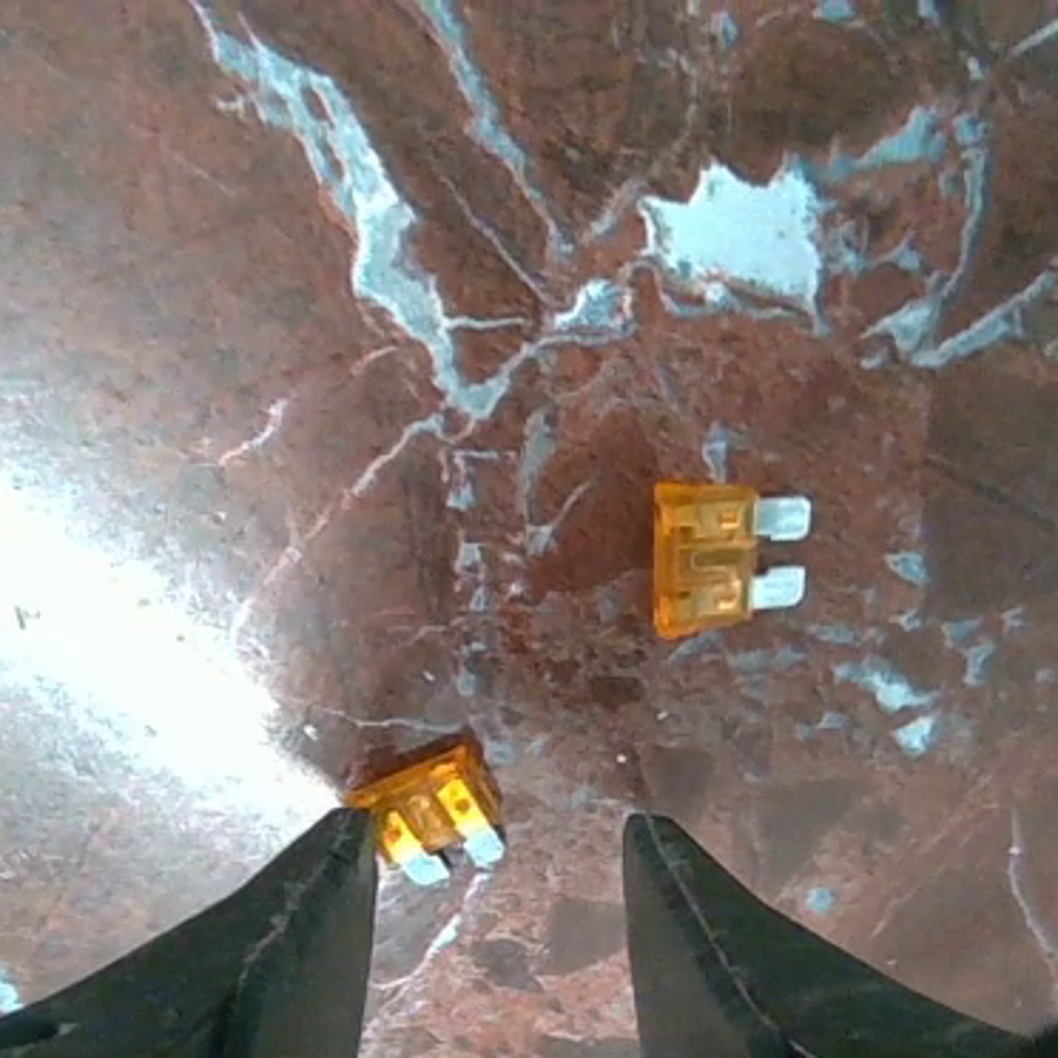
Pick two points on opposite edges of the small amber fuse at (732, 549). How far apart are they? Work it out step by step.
Physical size ≈ 1.7 cm
Edges: (732, 487), (732, 621)
Size in the image = 621 - 487 = 134 px
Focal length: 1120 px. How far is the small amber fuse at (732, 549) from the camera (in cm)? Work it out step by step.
Depth = focal length × physical size / size in the image = 1120 × 1.7 / 134 = 14.2 cm
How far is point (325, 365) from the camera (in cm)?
12.6
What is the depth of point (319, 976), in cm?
10.4
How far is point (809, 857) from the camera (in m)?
0.16
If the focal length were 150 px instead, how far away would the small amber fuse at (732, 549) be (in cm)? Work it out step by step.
Depth = focal length × physical size / size in the image = 150 × 1.7 / 134 = 1.9 cm
